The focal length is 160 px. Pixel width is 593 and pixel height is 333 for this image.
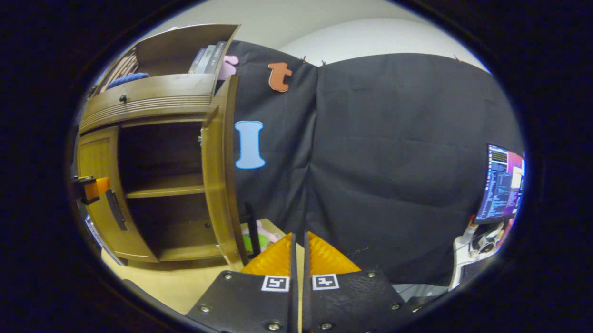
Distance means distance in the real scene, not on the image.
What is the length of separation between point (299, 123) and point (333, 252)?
0.975 m

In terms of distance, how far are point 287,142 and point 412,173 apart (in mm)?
757

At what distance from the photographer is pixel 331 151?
0.952 meters

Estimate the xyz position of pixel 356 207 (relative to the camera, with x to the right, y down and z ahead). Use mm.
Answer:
(352, 271, 814)

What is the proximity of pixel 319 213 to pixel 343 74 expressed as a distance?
45.29 inches

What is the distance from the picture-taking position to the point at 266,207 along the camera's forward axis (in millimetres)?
956

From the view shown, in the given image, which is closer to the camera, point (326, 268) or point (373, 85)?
point (326, 268)

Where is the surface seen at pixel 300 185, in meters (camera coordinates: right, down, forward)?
(0.026, 0.152, 1.085)

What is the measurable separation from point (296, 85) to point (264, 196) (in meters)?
0.909

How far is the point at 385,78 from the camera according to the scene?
604 millimetres

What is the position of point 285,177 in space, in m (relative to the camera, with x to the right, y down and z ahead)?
(-0.075, 0.083, 1.010)

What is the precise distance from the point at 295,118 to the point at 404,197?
0.850 m

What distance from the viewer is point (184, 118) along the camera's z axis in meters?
0.291

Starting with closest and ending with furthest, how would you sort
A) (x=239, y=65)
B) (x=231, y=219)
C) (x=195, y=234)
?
(x=231, y=219), (x=195, y=234), (x=239, y=65)

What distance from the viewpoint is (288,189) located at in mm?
1041

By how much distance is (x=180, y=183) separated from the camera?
371mm

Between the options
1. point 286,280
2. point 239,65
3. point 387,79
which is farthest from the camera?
point 239,65

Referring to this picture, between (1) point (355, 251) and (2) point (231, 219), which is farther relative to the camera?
(1) point (355, 251)

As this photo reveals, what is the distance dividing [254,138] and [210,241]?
0.651 m

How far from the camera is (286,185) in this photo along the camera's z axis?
1029 mm

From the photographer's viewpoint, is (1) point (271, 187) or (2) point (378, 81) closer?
(2) point (378, 81)

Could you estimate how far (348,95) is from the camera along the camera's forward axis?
2.657 feet

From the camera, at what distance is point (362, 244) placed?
765mm
